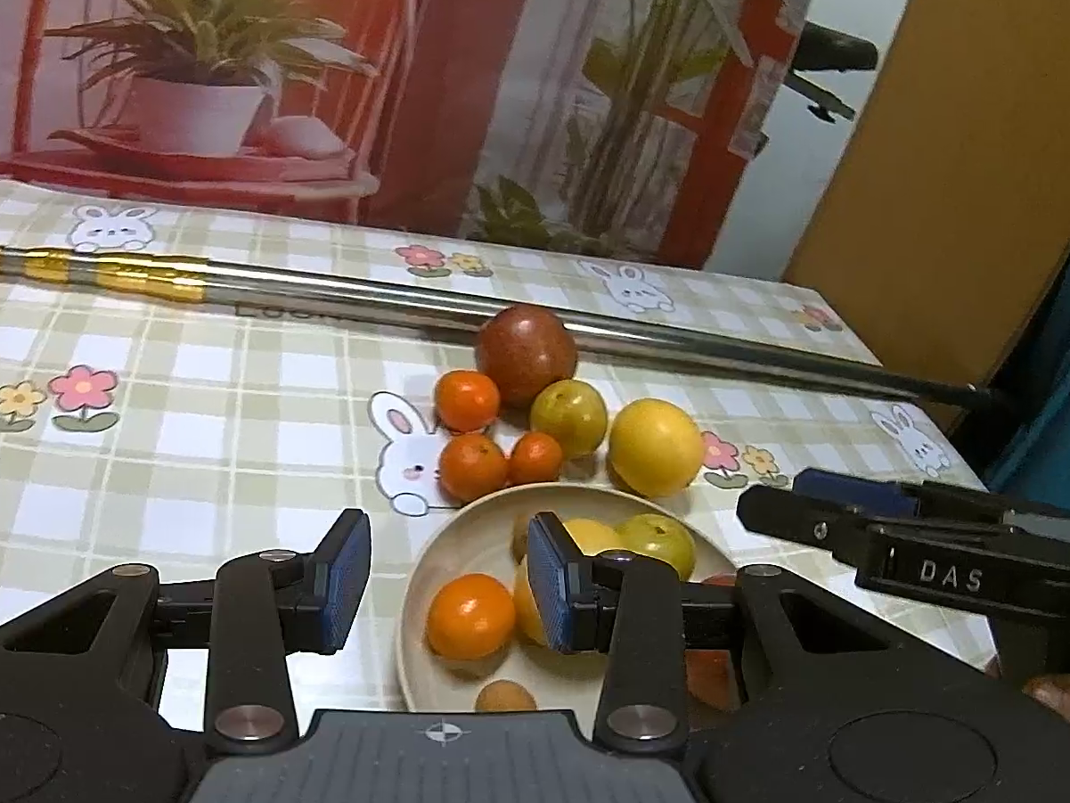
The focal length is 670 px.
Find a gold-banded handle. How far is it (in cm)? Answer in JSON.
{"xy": [315, 284], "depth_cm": 43.2}
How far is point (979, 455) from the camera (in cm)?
65.3
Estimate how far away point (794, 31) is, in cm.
70.3
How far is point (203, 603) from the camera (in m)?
0.092
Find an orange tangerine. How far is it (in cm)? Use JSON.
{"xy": [471, 616], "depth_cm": 25.5}
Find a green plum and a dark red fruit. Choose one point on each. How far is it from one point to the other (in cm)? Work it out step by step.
Green plum: pixel (569, 418), depth ≈ 37.0 cm
Dark red fruit: pixel (526, 344), depth ≈ 39.1 cm
Difference in the image plane ≈ 4.8 cm
Depth difference = 39.1 − 37.0 = 2.1 cm
Total distance = √(difference in the image plane² + depth difference²) = √(4.8² + 2.1²) = 5.2 cm
